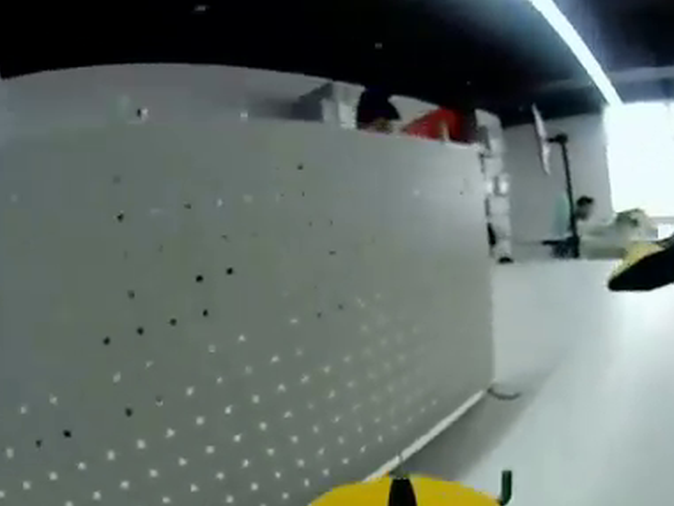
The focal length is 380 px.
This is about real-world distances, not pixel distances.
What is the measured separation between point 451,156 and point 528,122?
5.078 metres

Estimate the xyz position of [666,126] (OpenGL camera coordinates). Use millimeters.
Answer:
(4196, 1905, -3353)

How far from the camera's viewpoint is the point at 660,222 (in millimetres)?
3525

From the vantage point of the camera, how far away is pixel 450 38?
3113 mm

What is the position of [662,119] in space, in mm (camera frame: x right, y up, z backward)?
(4170, 2011, -3381)

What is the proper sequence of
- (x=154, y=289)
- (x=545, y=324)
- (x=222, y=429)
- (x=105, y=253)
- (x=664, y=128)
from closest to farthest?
(x=105, y=253) → (x=154, y=289) → (x=222, y=429) → (x=545, y=324) → (x=664, y=128)

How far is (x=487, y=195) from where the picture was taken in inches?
169.82

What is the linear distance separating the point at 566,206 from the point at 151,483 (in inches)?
97.49

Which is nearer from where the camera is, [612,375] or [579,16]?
[612,375]

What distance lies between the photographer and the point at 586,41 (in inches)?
113.05

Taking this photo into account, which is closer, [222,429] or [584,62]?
[222,429]

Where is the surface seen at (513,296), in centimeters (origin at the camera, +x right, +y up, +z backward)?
(57.8, -13.4, -113.3)

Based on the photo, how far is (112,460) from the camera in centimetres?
20.2

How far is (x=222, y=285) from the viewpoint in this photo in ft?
0.898

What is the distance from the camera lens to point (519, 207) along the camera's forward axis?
4.618 meters

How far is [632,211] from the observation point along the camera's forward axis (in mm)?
3062

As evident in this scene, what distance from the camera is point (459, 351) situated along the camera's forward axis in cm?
47.5

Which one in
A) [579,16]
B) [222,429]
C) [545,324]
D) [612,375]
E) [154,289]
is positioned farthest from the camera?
[579,16]

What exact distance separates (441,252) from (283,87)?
315.3 cm

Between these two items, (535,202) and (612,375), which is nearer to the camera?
(612,375)

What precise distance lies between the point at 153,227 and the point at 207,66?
305.1 cm

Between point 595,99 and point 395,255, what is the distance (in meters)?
5.462

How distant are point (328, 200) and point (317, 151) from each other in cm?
4.7
